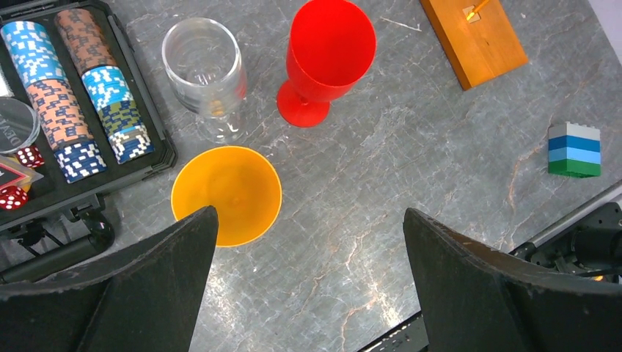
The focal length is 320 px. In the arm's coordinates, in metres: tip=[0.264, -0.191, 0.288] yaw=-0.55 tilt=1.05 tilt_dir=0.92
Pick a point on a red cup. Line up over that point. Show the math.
Red cup: pixel (331, 49)
Where the gripper would land: (277, 223)
Offset right in the picture ~ 0.047 m
Offset up in the picture ~ 0.183 m
Picture right, in the arm's axes = (cos(yaw), sin(yaw)) = (cos(-0.55), sin(-0.55)) = (0.853, -0.523)
Picture up, in the arm's axes = (-sin(yaw), cos(yaw)) = (0.523, 0.853)
Move = offset right * picture right + offset up * picture up = 0.047 * (0.853, -0.523) + 0.183 * (0.523, 0.853) = (0.136, 0.132) m
Target = tip + move = (0.264, -0.191) + (0.136, 0.132) = (0.400, -0.059) m
Length of the move = sqrt(0.136**2 + 0.132**2) = 0.190 m
Already lined up (within 0.02 m)? 0.190 >= 0.02, so no
